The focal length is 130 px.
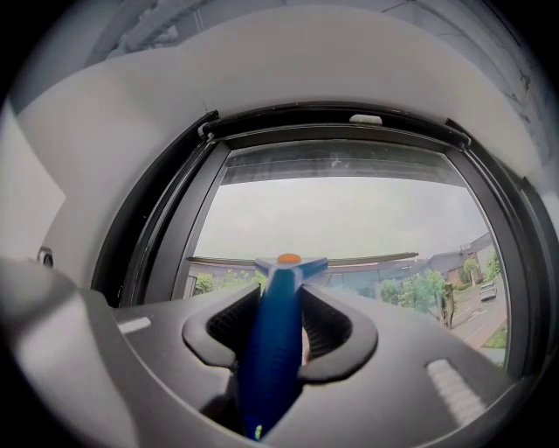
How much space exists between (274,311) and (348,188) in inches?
10.63

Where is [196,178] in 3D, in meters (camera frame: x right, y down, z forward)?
(-0.182, -0.093, 0.244)

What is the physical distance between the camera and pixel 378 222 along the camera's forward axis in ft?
0.718

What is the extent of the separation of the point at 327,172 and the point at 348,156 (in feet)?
0.282

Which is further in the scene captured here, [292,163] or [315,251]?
[292,163]

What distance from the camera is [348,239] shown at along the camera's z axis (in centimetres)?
21.7

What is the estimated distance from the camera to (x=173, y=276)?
179 mm

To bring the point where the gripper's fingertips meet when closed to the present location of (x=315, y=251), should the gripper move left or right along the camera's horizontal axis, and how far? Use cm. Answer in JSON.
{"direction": "right", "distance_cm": 6.4}

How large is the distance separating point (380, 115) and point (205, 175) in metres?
0.421

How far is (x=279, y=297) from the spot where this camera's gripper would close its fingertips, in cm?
2.2

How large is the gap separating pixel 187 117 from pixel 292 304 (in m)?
0.473

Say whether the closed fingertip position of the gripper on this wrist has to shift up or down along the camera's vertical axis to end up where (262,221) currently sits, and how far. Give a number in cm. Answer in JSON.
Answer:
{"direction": "up", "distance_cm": 5.3}

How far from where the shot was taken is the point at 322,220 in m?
0.240

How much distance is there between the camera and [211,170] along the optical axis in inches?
11.49

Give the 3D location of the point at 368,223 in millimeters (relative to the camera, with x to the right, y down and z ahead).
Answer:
(161, 3, 222)

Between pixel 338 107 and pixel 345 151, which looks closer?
pixel 338 107

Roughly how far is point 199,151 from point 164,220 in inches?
7.00

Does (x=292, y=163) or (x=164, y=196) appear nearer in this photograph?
(x=164, y=196)

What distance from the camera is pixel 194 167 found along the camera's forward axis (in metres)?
0.239

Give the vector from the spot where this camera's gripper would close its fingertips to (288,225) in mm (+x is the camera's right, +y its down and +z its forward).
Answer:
(18, -47, 140)

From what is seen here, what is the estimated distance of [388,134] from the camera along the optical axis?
273 mm

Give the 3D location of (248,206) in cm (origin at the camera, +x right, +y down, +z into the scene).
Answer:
(-7.3, -3.2, 27.7)

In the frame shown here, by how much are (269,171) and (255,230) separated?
15.7 centimetres

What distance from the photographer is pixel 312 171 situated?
0.966 feet

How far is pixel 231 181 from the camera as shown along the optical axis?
318mm
